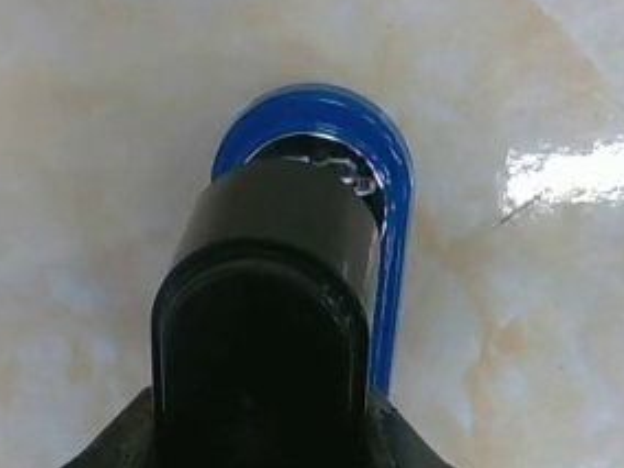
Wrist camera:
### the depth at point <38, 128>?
0.178 m

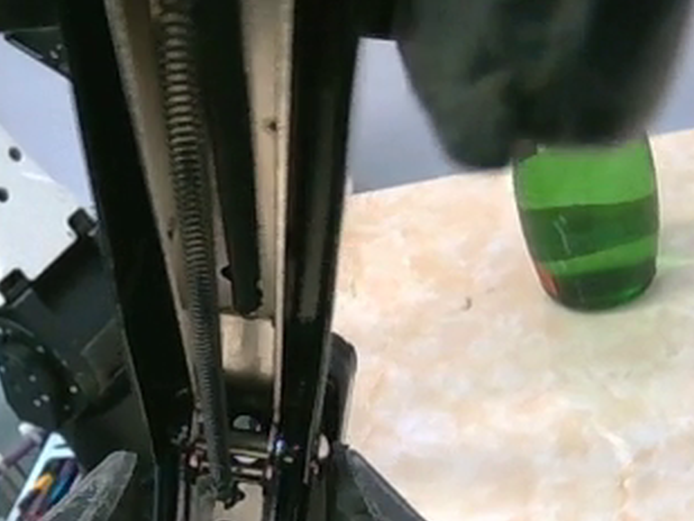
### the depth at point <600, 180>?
0.442 m

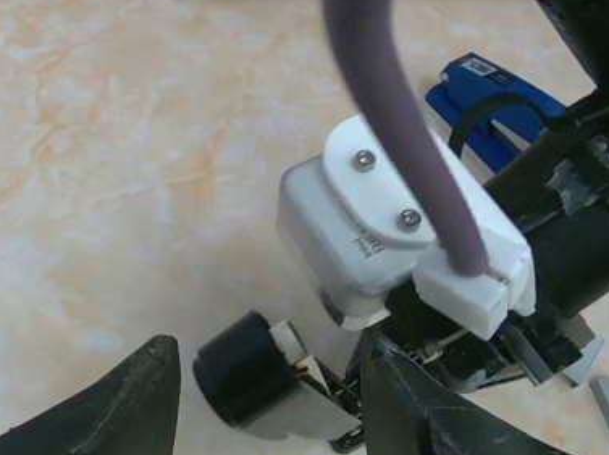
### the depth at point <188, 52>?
0.427 m

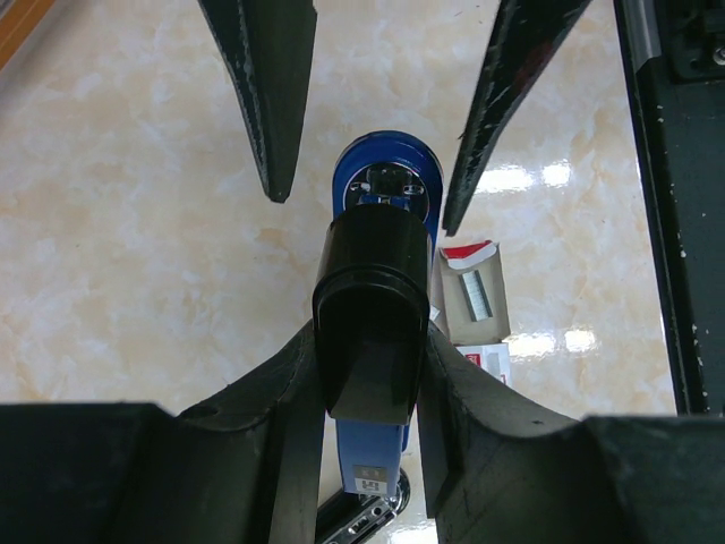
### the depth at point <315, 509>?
0.122 m

